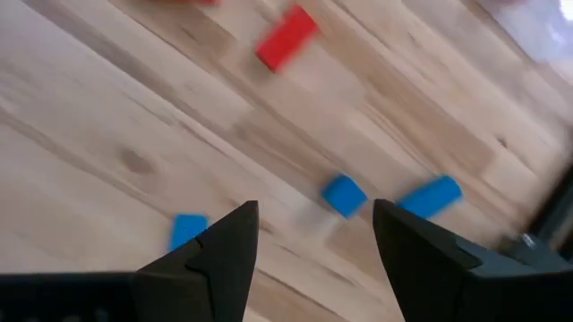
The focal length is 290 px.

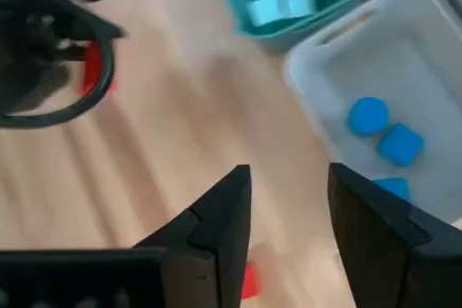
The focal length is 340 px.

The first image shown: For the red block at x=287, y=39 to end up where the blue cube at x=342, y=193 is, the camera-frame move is 5.5 cm right, 14.7 cm down and 2.0 cm forward.
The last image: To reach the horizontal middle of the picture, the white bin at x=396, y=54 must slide left.
